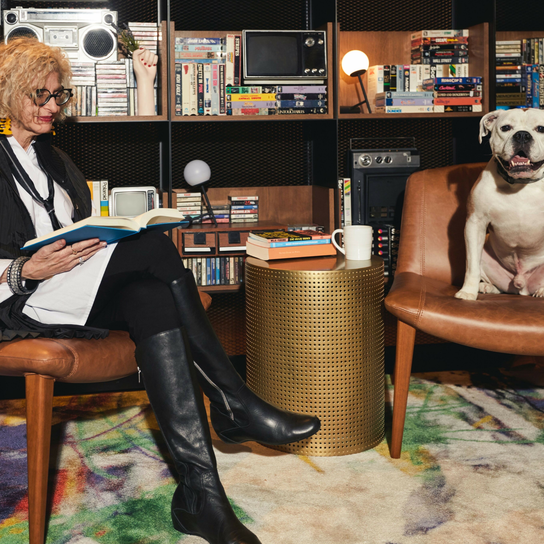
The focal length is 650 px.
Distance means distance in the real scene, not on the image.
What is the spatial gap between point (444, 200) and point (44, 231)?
137 cm

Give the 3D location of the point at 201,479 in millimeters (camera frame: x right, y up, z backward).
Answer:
(-164, -480, -1508)

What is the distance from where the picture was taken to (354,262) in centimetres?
214

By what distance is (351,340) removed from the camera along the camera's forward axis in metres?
2.02

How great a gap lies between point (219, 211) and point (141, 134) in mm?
525

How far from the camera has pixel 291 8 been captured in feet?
9.94

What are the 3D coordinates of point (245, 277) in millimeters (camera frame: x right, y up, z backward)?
(-90, -18, -2193)

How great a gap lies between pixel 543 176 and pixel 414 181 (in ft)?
1.58

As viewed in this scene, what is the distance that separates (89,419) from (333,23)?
1.84 m

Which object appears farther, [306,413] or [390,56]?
[390,56]

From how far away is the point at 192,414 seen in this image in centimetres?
152

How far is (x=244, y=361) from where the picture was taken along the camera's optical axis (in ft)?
9.72

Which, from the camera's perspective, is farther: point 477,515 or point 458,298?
point 458,298

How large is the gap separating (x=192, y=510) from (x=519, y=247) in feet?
4.36

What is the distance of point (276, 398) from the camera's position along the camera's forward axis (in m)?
2.06

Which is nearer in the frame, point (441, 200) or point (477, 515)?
point (477, 515)

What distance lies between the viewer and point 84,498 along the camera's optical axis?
1736 mm

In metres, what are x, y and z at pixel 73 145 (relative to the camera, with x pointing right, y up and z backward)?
(-0.89, 0.57, -2.90)

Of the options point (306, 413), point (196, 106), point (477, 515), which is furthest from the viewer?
point (196, 106)

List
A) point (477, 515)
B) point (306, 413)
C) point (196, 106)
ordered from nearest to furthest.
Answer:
point (477, 515) < point (306, 413) < point (196, 106)

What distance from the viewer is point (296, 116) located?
2700 millimetres

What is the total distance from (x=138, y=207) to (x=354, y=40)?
1.30 m

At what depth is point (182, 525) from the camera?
1.55 metres
